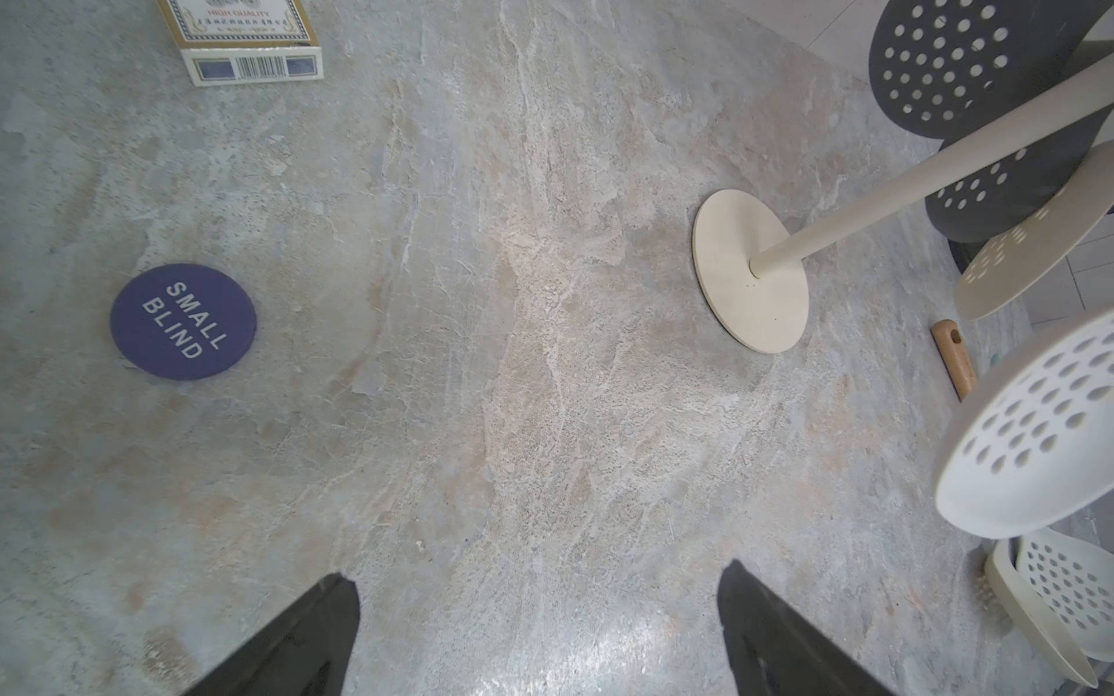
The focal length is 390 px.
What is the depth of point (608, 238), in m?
0.27
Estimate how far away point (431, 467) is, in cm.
19.3
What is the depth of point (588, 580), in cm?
21.6
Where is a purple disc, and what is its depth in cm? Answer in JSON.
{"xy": [183, 312], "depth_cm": 16.4}
